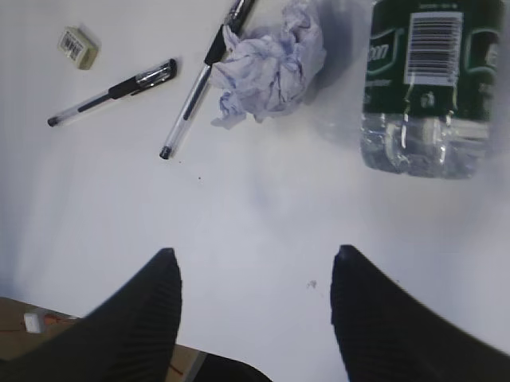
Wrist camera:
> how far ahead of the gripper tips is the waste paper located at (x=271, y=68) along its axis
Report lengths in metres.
About 0.122 m.
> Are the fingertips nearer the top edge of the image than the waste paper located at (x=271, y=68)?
No.
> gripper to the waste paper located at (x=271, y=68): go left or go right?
Right.
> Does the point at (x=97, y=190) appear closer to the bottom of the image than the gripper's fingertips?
No.
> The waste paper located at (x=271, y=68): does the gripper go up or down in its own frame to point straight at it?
Up.
